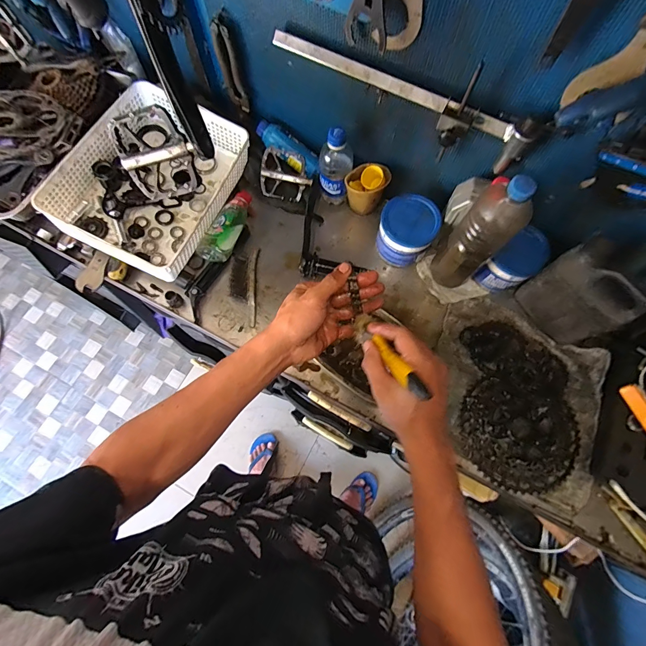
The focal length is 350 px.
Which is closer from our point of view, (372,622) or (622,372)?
(372,622)

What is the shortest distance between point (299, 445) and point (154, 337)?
77.1cm

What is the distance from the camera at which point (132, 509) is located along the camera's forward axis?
37.4 cm

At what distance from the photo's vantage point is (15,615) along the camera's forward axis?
7.56 inches

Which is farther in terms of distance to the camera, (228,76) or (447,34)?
(228,76)

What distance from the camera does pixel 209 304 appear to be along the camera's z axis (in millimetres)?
679

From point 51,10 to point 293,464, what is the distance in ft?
4.470

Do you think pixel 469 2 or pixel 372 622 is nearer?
pixel 372 622

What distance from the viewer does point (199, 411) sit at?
1.268 ft

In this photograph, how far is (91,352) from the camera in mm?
1519

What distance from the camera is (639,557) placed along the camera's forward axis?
53.3 centimetres

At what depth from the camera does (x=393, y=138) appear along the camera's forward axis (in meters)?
0.608

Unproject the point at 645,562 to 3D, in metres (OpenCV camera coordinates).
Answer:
(0.484, 0.359, 0.529)

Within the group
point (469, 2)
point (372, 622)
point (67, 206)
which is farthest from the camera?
point (67, 206)

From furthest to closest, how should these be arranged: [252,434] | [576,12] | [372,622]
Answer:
[252,434] > [576,12] > [372,622]

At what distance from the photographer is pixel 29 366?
1.484 meters

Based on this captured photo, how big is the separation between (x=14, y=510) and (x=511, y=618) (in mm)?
1133

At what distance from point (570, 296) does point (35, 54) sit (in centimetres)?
113.1

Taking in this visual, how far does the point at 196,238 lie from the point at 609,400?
0.768 metres

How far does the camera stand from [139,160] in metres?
0.437

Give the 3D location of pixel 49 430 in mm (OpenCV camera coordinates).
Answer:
(-1090, 428, 1406)

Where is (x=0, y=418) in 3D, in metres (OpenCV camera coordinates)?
(-1.298, 0.385, 1.420)

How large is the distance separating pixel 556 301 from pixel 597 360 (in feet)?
0.456
